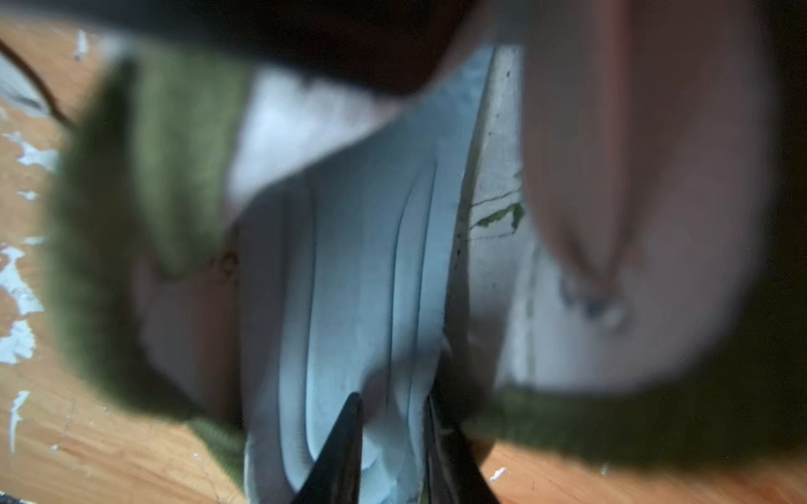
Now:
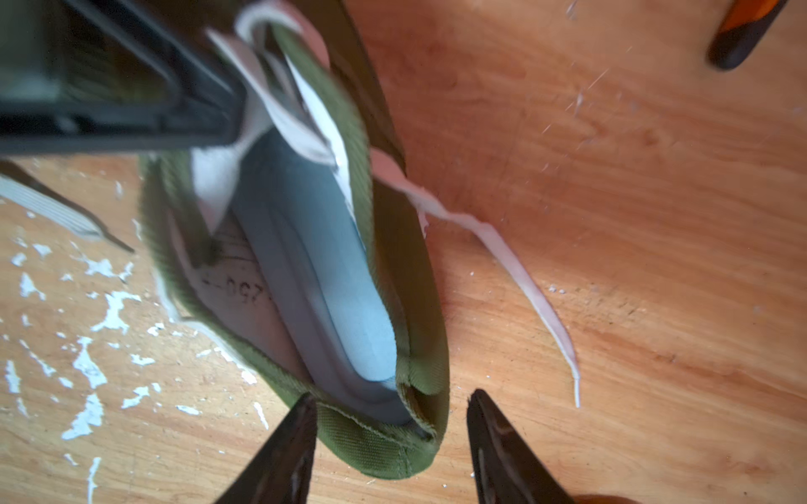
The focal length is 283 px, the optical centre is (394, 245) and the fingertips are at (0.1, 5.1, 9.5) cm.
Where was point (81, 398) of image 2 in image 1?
[5, 321]
